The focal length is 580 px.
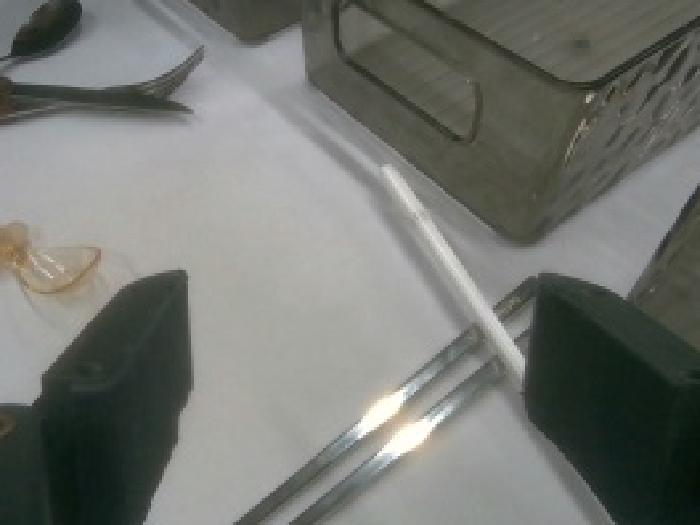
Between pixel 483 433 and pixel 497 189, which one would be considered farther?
pixel 497 189

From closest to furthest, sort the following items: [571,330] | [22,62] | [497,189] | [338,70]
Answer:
[571,330], [497,189], [338,70], [22,62]

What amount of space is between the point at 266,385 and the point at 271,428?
0.052 ft

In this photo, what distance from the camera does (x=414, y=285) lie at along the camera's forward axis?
22.5 centimetres

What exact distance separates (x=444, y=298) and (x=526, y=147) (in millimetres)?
61

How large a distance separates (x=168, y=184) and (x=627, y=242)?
195mm

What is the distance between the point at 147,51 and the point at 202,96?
57 mm

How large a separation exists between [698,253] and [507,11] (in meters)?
0.220

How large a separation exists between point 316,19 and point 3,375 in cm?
19.8

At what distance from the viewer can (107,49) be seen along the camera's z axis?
1.064 feet

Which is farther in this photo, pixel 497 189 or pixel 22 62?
pixel 22 62

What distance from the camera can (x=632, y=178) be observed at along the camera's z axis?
258mm

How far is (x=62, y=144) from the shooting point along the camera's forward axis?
275 millimetres

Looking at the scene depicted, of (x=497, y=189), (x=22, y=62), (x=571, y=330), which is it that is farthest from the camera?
(x=22, y=62)

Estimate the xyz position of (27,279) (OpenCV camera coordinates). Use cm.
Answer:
(-13.1, 0.7, 22.4)

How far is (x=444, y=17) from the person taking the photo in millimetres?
198

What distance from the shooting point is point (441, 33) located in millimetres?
201

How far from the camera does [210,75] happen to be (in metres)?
0.307

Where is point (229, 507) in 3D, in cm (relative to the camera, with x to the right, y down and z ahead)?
(-3.7, 7.6, 17.4)

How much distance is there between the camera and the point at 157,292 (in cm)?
8.9

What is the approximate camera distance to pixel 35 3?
0.355 m

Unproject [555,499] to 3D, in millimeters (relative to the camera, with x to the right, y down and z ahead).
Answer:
(62, 72, 177)

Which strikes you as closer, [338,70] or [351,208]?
[351,208]
